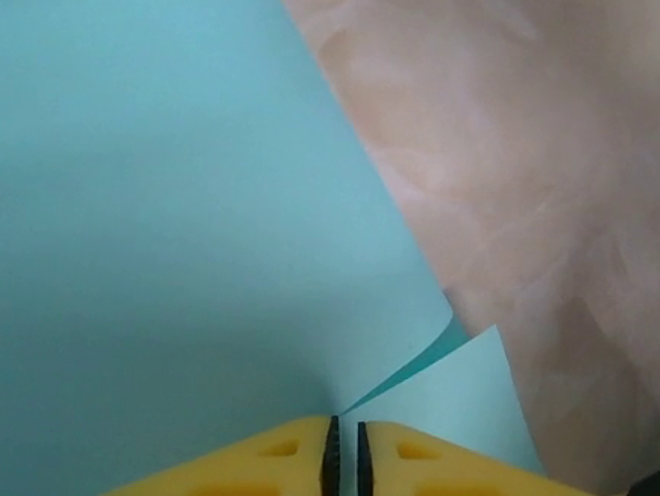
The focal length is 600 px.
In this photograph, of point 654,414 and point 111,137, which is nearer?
point 111,137

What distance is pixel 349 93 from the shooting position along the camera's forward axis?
0.11 metres

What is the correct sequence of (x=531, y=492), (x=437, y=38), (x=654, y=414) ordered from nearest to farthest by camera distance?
(x=531, y=492)
(x=437, y=38)
(x=654, y=414)

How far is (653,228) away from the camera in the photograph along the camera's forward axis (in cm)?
14.7

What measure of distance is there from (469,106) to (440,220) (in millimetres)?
26

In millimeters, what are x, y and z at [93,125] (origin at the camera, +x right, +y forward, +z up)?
(-34, 86, 18)

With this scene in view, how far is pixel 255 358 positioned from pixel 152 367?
0.052 ft

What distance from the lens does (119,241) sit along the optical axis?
0.09 meters

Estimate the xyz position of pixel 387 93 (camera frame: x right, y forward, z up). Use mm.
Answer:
(11, 112, 29)

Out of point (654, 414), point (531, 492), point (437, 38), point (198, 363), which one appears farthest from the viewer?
point (654, 414)

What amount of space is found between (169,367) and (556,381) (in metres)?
0.08

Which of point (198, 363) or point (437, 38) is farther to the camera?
point (437, 38)

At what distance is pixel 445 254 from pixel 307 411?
4.0 centimetres

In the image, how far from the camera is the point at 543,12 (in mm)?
135

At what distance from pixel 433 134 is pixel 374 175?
0.056ft

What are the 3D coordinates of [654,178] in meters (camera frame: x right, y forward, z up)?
(0.083, 0.150, 0.018)

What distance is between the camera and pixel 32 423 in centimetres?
7.9

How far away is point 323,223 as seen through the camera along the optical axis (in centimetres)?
10.3

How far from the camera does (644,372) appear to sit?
0.14 m

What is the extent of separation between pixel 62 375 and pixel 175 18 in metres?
0.06

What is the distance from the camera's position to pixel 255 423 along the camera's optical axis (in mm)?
93

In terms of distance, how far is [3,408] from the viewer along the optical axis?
7.8 cm

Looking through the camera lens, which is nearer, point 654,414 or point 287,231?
point 287,231
